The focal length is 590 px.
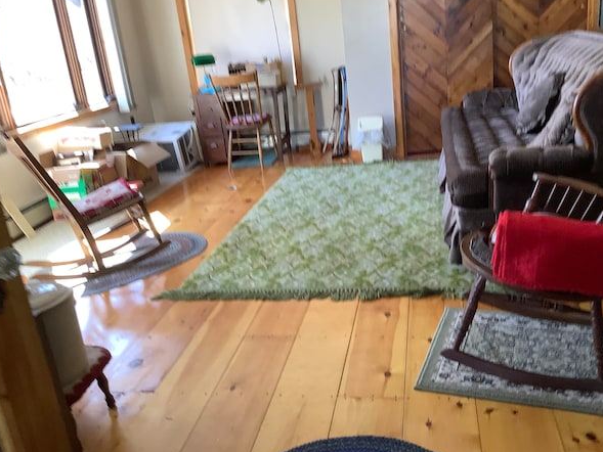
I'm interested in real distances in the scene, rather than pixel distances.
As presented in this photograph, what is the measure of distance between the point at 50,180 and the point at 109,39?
2.91 metres

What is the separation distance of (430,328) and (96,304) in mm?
1592

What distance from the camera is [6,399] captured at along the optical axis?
1.11 metres

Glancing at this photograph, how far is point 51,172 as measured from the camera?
426cm

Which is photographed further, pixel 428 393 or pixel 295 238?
pixel 295 238

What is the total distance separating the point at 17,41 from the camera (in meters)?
4.43

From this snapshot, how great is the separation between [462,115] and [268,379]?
2.74m

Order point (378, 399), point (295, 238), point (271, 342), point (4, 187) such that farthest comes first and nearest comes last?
point (4, 187) > point (295, 238) > point (271, 342) > point (378, 399)

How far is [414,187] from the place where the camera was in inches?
162

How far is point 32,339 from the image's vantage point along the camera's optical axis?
1.20 metres

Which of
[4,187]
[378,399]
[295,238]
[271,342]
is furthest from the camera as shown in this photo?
[4,187]

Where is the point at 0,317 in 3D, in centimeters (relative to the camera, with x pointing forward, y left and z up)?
(111, 57, -17)

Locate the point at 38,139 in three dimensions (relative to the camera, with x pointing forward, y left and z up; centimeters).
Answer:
(436, 196, 64)

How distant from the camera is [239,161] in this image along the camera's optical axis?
559cm

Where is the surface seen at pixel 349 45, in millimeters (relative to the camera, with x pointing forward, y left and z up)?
(4918, -405, 1519)

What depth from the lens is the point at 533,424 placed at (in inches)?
68.7

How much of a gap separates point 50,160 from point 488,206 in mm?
3295

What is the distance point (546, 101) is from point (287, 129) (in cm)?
300

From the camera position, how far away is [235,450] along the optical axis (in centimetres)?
177

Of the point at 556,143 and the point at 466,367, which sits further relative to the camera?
the point at 556,143

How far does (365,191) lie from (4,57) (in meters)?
2.80

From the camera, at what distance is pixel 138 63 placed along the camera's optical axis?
5.90m

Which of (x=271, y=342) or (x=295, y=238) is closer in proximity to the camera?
(x=271, y=342)
